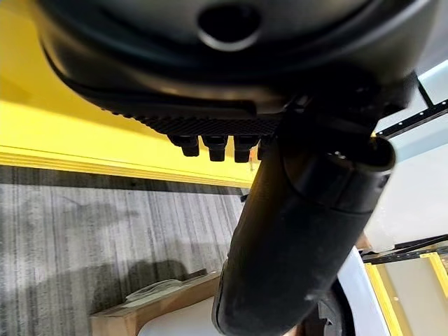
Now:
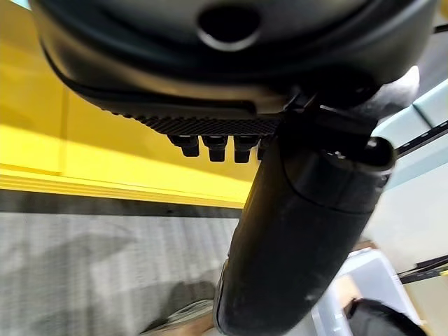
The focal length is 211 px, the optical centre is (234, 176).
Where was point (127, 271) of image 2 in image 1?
[77, 249]
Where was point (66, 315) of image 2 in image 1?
[3, 296]
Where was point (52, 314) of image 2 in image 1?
out of view
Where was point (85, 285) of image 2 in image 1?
[25, 263]
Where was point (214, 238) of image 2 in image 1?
[186, 214]
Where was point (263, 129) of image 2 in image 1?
on the gripper
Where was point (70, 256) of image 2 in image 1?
[7, 232]
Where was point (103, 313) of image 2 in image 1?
[48, 293]
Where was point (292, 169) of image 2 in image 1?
on the gripper
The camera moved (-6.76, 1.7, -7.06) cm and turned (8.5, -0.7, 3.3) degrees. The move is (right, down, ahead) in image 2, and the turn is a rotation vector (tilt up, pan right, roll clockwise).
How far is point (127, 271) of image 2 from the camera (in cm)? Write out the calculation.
Match in image 1: (77, 249)
Lens distortion: small
Corrected for the turn = (77, 249) rotated by (-8.5, 0.7, -3.3) degrees = (76, 295)
Shift in x = 76 - 127 = -51 px
Pixels from centre = 76 - 234 = -158 px
Depth = (focal length × move right - pixels from centre × move ahead) / shift = (211 × (-6.76) - (-158) × (-7.06)) / (-51) = (-1426.36 - 1115.48) / (-51) = -2541.84 / (-51) = 49.8 cm
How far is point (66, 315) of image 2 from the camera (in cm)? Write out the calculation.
Match in image 1: (3, 296)
Lens distortion: too large to triangulate
Estimated depth ≈ 40.0 cm
